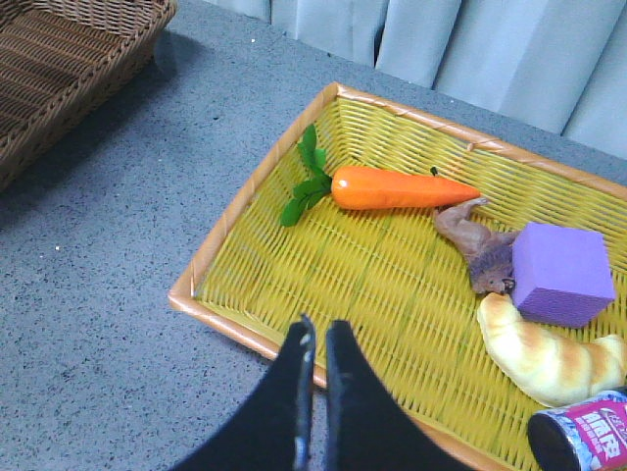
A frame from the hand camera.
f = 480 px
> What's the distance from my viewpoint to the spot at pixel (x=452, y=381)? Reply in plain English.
The range from the camera to the spot at pixel (x=452, y=381) is 14.4 in.
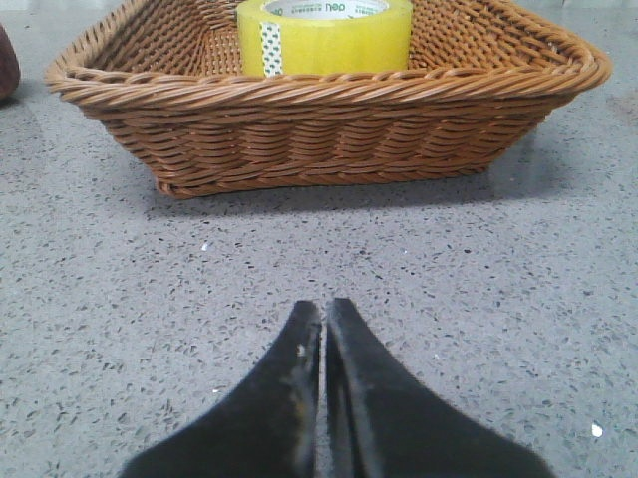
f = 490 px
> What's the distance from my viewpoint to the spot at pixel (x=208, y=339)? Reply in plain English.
The range from the camera to the spot at pixel (x=208, y=339) is 6.8 in.
